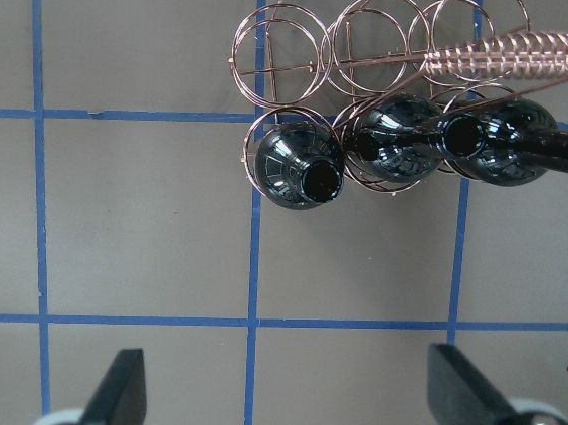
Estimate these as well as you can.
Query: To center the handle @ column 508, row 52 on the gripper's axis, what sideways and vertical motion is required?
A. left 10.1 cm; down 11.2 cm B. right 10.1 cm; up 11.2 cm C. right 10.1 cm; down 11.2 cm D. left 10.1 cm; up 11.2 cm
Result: B. right 10.1 cm; up 11.2 cm
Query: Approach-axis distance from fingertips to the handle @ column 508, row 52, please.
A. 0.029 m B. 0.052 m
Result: B. 0.052 m
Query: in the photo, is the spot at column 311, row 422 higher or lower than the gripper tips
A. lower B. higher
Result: A. lower
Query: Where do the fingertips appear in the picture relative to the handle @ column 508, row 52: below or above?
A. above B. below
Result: B. below
